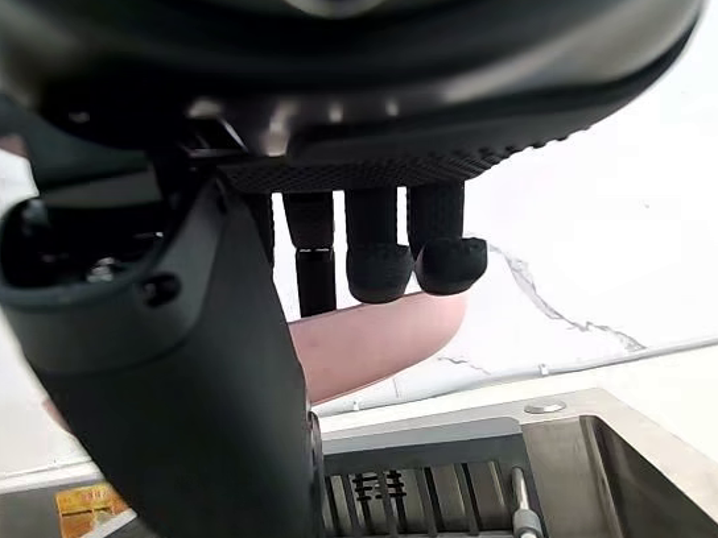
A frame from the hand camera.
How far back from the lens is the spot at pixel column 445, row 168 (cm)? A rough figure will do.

approx. 8 cm

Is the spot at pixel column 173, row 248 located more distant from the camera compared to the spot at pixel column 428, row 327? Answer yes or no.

no

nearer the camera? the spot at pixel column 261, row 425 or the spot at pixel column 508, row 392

the spot at pixel column 261, row 425

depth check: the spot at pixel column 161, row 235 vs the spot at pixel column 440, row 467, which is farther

the spot at pixel column 440, row 467

